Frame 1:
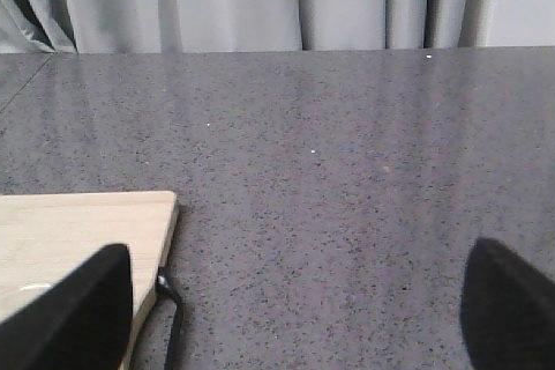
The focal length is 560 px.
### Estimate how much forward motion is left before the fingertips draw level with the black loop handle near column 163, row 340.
around 18.1 cm

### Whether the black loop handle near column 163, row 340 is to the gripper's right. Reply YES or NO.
NO

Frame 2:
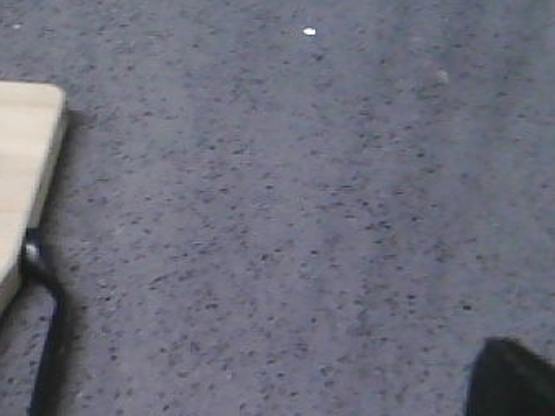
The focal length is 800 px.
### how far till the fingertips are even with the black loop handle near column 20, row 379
around 13.1 cm

